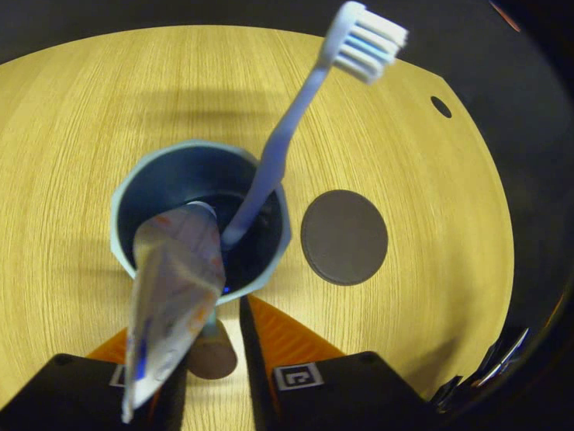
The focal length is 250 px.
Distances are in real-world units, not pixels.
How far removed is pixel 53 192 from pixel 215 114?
21.4 centimetres

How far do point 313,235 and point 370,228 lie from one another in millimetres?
74

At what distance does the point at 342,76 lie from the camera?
339 millimetres

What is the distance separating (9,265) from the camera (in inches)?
5.29

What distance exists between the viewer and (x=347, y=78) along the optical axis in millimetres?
342

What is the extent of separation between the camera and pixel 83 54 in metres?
0.213

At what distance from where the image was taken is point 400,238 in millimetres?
288

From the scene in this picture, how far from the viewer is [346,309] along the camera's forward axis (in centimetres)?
24.5

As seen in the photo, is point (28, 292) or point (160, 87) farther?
point (160, 87)

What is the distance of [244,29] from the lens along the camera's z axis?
307mm

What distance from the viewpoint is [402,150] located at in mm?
332

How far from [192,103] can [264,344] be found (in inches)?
11.20

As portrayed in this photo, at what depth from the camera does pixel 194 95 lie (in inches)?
10.03

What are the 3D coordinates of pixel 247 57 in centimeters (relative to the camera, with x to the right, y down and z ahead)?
(-3.9, -26.1, 29.4)

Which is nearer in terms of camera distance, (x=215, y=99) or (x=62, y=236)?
(x=62, y=236)

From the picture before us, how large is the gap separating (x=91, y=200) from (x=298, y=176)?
22.0cm

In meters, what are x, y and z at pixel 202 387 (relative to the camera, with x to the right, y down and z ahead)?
(-0.065, 0.195, 0.180)

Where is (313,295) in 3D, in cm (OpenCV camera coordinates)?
(3.1, 9.0, 23.8)

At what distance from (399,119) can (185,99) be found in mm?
329

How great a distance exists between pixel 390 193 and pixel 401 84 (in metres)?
0.298
